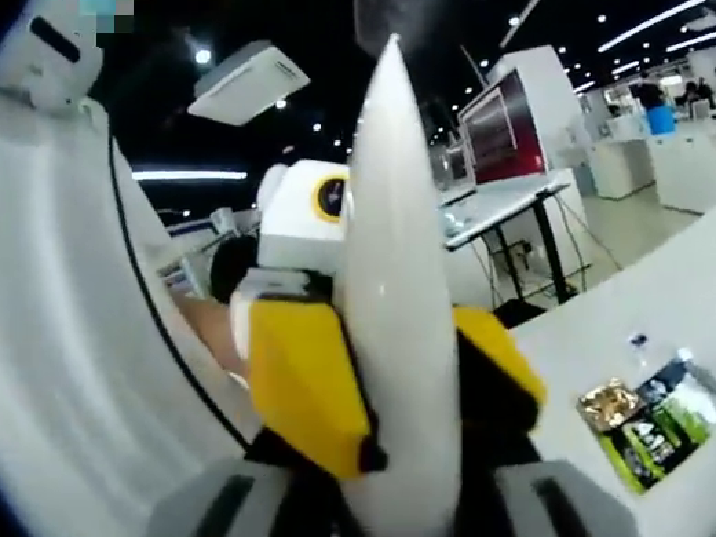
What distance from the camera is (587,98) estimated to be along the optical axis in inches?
126.59

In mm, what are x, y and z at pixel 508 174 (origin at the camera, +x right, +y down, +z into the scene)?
(334, -215, 559)

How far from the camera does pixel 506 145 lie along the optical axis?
53.3 centimetres

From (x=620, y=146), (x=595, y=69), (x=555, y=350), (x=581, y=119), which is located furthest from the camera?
(x=595, y=69)

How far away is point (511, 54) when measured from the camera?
3.070 metres

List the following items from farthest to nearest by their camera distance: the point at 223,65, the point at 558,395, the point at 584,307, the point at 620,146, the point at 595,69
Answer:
the point at 595,69
the point at 620,146
the point at 223,65
the point at 584,307
the point at 558,395

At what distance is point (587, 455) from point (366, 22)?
1.019 meters

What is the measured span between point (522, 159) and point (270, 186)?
1.737 ft

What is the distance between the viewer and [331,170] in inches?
5.96

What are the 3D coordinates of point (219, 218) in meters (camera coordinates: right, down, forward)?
(-2.479, -0.879, 4.663)

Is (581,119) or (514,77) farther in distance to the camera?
(581,119)

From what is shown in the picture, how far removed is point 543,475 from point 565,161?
4645 mm

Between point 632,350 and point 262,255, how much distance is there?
39.9cm

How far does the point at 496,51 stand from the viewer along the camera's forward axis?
129.82 inches

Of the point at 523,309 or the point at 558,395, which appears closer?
the point at 558,395

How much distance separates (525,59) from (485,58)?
0.754 metres

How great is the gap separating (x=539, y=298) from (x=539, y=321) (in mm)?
1597

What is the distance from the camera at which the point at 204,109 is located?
2.181m

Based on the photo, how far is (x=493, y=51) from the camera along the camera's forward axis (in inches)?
129.88

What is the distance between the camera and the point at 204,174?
3.812m

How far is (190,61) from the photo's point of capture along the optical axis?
1645mm

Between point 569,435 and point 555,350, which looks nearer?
point 569,435

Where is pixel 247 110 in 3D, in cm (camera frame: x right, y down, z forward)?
(-124.1, -167.9, 261.5)
